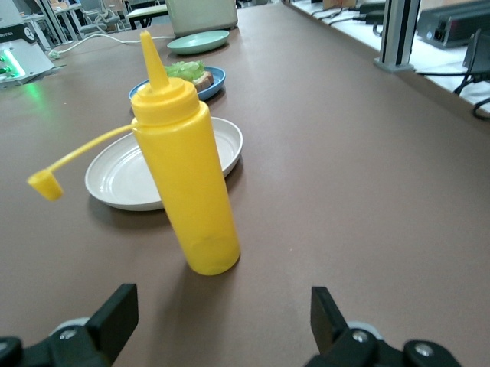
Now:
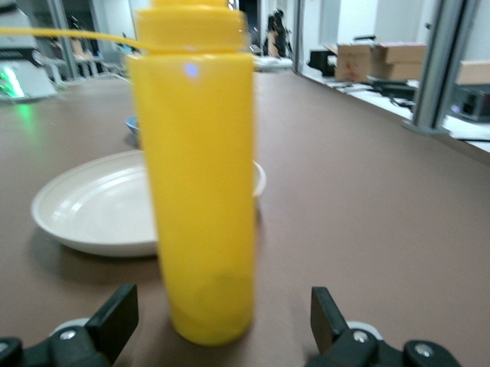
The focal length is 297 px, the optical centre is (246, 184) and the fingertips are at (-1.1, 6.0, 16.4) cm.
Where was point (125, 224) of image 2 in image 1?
[149, 187]
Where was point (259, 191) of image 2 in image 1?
[239, 150]
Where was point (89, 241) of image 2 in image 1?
[129, 202]
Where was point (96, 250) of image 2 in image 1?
[135, 208]
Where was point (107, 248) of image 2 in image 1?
[142, 206]
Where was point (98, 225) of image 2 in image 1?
[131, 190]
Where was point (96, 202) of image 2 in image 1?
[125, 173]
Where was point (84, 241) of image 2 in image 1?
[125, 203]
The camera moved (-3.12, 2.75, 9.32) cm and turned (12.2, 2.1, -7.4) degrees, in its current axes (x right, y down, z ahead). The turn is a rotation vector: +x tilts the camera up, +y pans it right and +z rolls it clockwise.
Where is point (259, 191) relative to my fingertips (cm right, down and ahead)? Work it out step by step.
In image 1: (239, 150)
Lens distortion: small
Corrected for the turn = (239, 150) rotated by (-12.2, -2.1, 7.4) degrees = (228, 212)
Disparity in x = 228 - 259 = -31 px
Pixels from centre = 228 - 246 = -18 px
Depth = (focal length × move right - pixels from centre × move ahead) / disparity = (297 × (-3.12) - (-18) × 9.32) / (-31) = (-926.64 - (-167.76)) / (-31) = -758.88 / (-31) = 24.5 cm
Right of the camera = (x - centre x) × depth / focal length = (259 - 246) × 24.5 / 297 = 1.1 cm
Down from the camera = (y - centre y) × depth / focal length = (191 - 184) × 24.5 / 297 = 0.6 cm
Offset = (right, down, depth) - fingertips = (1.1, 0.6, 24.5) - (-1.1, 6.0, 16.4) = (2.2, -5.4, 8.1) cm
Between the fingers? no
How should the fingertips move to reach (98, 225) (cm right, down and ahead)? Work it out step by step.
In image 1: (131, 190)
Lens distortion: small
Corrected for the turn = (131, 190) rotated by (-12.2, -2.1, 7.4) degrees = (112, 239)
Disparity in x = 112 - 98 = 14 px
Pixels from centre = 112 - 246 = -134 px
Depth = (focal length × move right - pixels from centre × move ahead) / disparity = (297 × (-3.12) - (-134) × 9.32) / 14 = (-926.64 - (-1248.88)) / 14 = 322.24 / 14 = 23.0 cm
Right of the camera = (x - centre x) × depth / focal length = (98 - 246) × 23.0 / 297 = -11.5 cm
Down from the camera = (y - centre y) × depth / focal length = (225 - 184) × 23.0 / 297 = 3.2 cm
Offset = (right, down, depth) - fingertips = (-11.5, 3.2, 23.0) - (-1.1, 6.0, 16.4) = (-10.4, -2.8, 6.6) cm
Between the fingers? no
